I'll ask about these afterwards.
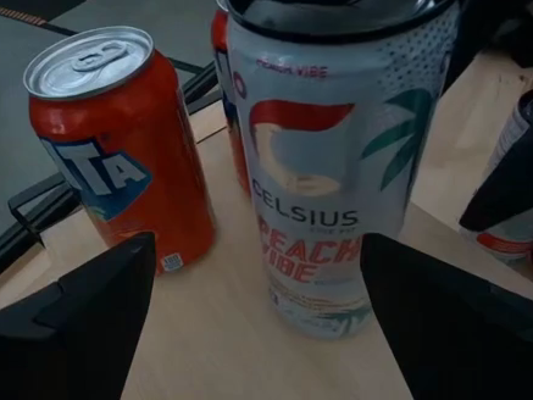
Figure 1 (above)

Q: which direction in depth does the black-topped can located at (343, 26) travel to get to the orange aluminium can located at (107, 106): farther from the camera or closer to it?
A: farther
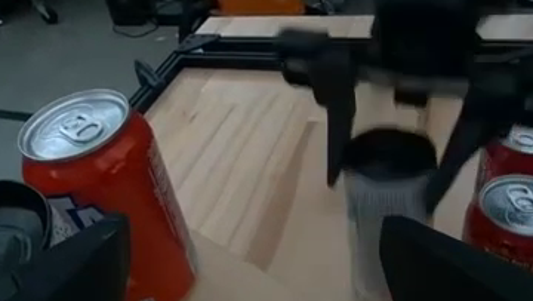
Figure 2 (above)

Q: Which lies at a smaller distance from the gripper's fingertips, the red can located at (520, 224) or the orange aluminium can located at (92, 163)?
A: orange aluminium can
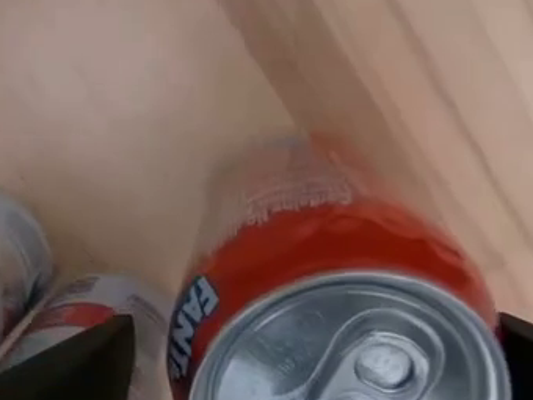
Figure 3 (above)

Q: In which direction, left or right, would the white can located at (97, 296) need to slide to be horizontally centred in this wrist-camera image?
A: right
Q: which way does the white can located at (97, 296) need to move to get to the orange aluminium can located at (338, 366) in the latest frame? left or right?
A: right
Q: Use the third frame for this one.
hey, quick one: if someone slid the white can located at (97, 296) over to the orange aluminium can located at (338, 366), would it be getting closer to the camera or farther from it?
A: closer
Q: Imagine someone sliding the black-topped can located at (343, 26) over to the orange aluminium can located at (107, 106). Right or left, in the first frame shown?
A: left
